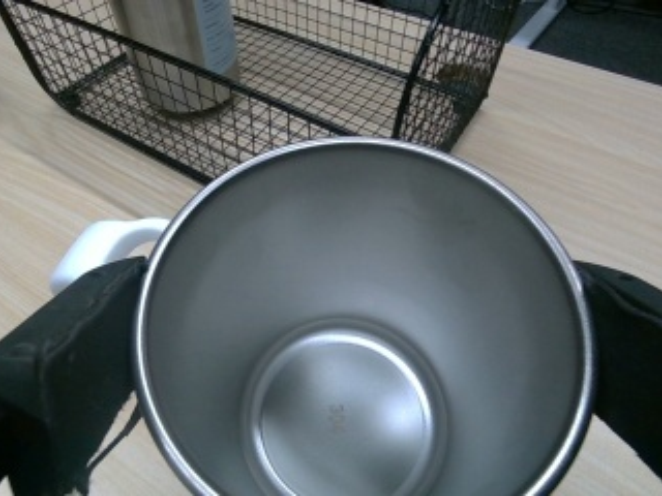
the spot at column 311, row 461 depth value: 0.10 m.
the spot at column 625, row 89 depth: 0.42 m.
measured depth of the spot at column 205, row 311: 0.10 m.
the spot at column 69, row 168 depth from viewpoint: 0.34 m.
the spot at column 480, row 360 → the spot at column 178, row 377 length: 0.06 m.
the spot at column 480, row 360 z distance from camera: 0.10 m.
estimated depth of the spot at column 178, row 377: 0.09 m.
